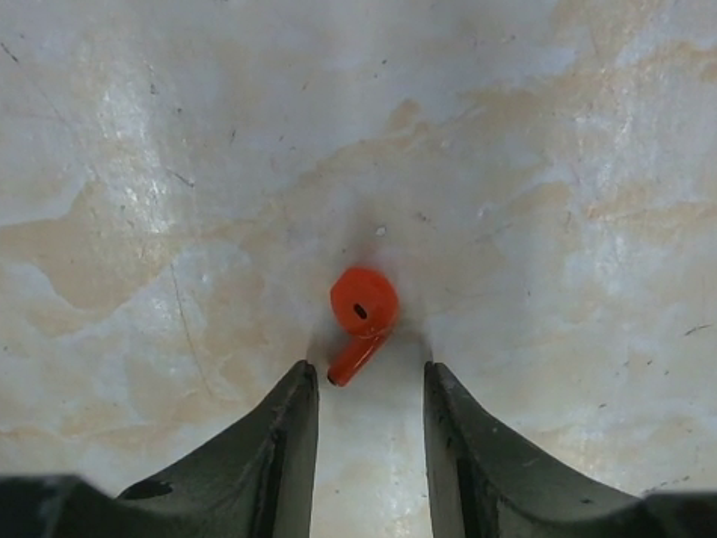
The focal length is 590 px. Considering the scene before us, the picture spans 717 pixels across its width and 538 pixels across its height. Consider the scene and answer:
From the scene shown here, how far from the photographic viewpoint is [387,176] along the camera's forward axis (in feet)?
0.43

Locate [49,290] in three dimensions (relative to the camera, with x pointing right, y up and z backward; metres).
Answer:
(-0.076, -0.005, -0.144)

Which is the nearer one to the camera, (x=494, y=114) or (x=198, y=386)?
(x=494, y=114)

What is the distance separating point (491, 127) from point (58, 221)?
99 millimetres

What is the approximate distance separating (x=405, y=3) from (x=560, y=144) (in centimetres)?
4.3

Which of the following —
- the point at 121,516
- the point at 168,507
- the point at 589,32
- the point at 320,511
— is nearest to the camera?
the point at 121,516

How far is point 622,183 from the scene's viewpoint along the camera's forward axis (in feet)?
0.43

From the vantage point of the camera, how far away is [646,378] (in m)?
0.15

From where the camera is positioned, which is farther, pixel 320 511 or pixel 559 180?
pixel 320 511

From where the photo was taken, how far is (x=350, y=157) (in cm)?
12.9

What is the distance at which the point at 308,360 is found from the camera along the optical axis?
151mm

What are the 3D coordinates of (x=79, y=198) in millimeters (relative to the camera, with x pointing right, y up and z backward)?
(-63, 16, -134)

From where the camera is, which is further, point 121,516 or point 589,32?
point 589,32

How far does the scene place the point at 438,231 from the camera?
0.444 ft

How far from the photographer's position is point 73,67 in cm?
12.3

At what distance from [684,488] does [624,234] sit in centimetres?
8.6

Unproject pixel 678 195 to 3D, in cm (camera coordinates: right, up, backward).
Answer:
(7.1, 1.6, -13.1)

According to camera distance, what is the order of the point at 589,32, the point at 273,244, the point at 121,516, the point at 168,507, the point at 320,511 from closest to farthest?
the point at 121,516 → the point at 168,507 → the point at 589,32 → the point at 273,244 → the point at 320,511

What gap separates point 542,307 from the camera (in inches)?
5.62

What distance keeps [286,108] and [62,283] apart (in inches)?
2.75

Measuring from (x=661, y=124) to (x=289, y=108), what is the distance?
0.08 metres

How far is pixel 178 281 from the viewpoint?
142 millimetres

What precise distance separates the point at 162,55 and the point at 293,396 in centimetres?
7.4
